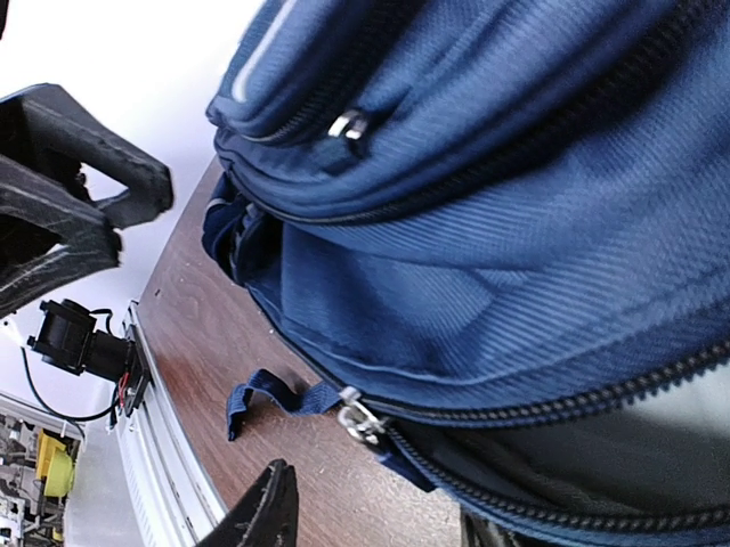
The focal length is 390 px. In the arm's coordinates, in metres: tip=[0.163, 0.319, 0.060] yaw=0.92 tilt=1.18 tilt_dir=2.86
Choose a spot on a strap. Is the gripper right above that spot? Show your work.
Strap: pixel (321, 398)
Where the gripper would land: (472, 482)
Gap right in the picture ~ -0.076 m
Gap up in the picture ~ 0.048 m
Picture right, in the arm's axes = (cos(yaw), sin(yaw)) = (cos(0.92), sin(0.92)) = (0.606, 0.796)
Picture up, in the arm's axes = (-sin(yaw), cos(yaw)) = (-0.796, 0.606)
Move = gap right * picture right + gap up * picture up = -0.076 * (0.606, 0.796) + 0.048 * (-0.796, 0.606) = (-0.084, -0.031) m
Goal = tip + move = (0.163, 0.319) + (-0.084, -0.031) = (0.079, 0.288) m
Distance to move = sqrt((-0.084)**2 + (-0.031)**2) = 0.090 m
Lined up (within 0.02 m)? 0.090 >= 0.02, so no
